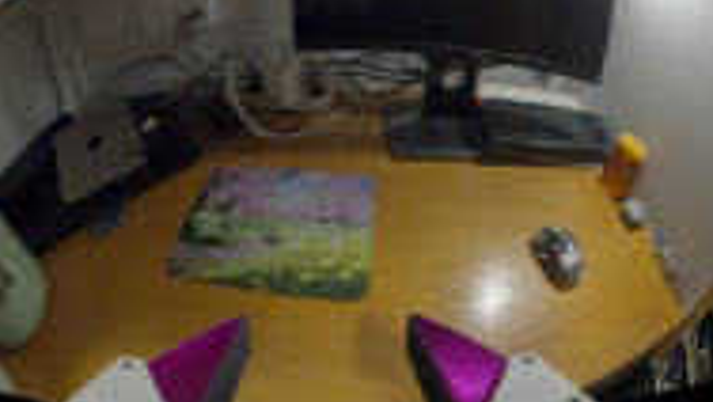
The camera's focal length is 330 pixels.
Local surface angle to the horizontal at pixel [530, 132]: 14 deg
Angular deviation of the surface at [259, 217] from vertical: 89 deg
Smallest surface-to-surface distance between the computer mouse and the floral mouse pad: 0.235m
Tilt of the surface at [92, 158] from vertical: 83 deg
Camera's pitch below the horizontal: 45 deg
